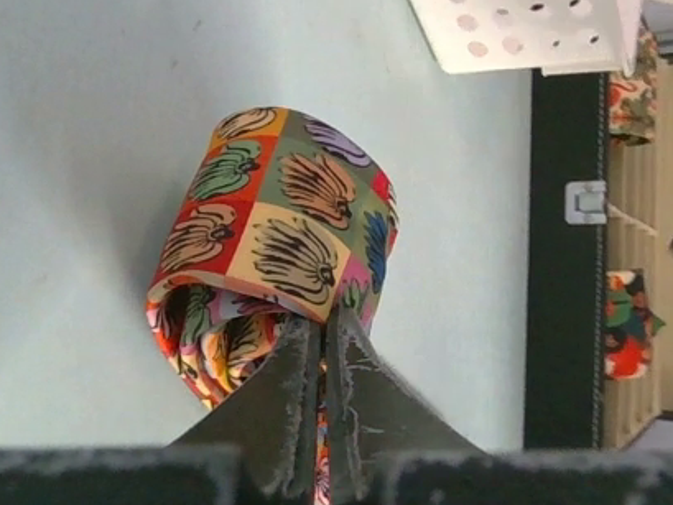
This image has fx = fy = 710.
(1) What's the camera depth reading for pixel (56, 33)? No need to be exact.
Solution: 152 mm.
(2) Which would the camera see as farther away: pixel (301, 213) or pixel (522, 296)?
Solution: Pixel (522, 296).
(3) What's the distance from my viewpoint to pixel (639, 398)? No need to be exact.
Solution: 559 mm.
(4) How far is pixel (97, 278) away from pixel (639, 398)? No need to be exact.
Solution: 506 mm.
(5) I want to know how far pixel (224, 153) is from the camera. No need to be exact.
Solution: 154 mm.
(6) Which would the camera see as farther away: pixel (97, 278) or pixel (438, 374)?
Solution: Pixel (438, 374).
